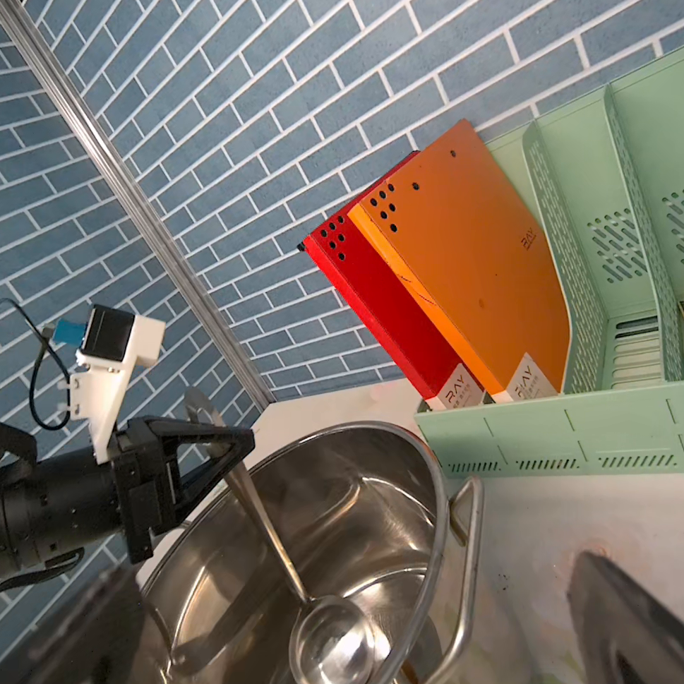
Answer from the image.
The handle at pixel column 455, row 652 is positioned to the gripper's right.
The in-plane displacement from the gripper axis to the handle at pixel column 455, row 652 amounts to 5.2 centimetres right and 14.6 centimetres down.
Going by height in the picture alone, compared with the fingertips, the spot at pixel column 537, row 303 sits higher.
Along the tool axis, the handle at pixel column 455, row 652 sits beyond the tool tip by 7.0 centimetres.
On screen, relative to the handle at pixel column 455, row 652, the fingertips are higher.
